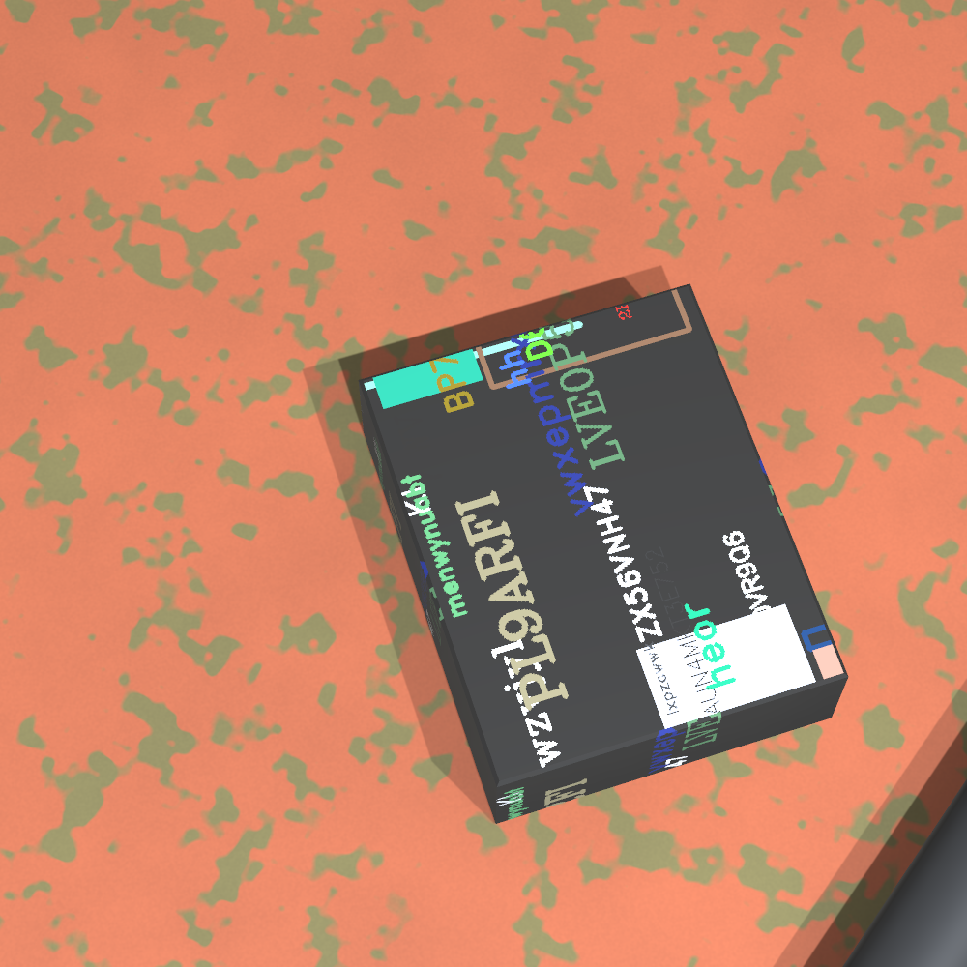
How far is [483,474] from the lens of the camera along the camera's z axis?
0.511m

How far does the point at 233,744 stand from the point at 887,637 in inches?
5.36

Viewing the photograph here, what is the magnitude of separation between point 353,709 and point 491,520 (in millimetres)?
50

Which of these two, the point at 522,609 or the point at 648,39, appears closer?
the point at 522,609

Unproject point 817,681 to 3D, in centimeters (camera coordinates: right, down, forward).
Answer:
(6.5, 3.8, 49.4)

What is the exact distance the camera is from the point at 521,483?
0.510 metres

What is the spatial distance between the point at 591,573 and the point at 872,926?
8.7cm

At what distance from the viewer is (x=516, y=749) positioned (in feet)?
1.602

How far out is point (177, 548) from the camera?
534 millimetres

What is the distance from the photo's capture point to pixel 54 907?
504 millimetres

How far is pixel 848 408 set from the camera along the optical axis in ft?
1.796

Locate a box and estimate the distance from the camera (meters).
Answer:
(599, 552), 0.505 meters

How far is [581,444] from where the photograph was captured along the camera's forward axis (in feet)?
1.686

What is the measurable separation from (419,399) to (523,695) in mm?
66

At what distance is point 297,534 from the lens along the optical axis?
21.08 inches

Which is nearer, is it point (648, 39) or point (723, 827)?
point (723, 827)

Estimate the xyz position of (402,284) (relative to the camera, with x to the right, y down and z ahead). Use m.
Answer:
(-0.018, -0.044, 0.559)
